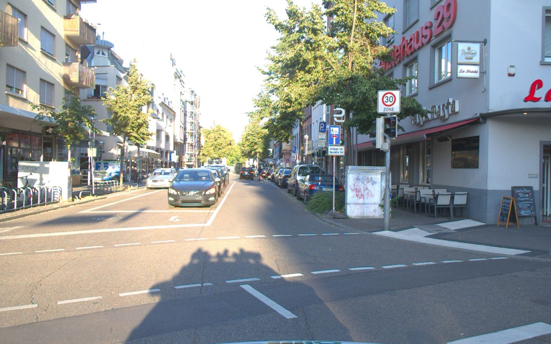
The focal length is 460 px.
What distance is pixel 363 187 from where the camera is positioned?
1533 cm

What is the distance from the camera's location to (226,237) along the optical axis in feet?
33.0

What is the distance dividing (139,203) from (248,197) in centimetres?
613

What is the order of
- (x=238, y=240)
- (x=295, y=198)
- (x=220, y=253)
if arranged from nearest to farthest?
1. (x=220, y=253)
2. (x=238, y=240)
3. (x=295, y=198)

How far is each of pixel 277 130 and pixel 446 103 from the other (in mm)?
17012

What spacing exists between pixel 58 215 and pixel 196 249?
28.1 ft

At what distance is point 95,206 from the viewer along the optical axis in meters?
18.1

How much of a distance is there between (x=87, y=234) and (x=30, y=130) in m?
19.6

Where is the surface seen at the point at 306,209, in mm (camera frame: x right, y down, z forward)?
(992, 1467, 17593)

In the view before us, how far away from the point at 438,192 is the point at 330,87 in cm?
530

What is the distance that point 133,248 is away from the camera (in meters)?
8.69

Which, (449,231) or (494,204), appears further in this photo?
(494,204)

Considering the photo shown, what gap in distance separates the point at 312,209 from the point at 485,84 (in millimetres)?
7171

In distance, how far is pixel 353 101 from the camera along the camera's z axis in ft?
55.2

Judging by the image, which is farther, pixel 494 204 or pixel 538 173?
pixel 538 173

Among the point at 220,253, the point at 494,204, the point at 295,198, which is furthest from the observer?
the point at 295,198

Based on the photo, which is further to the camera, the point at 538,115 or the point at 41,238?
the point at 538,115

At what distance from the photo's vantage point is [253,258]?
7.78 metres

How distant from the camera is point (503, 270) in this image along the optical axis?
7375 mm

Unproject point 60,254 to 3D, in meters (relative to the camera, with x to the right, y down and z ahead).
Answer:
(-3.89, 1.44, 8.23)

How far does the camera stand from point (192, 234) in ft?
34.2

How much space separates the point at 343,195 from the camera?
17224 millimetres

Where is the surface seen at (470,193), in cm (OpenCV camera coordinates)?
(626, 77, 1523)
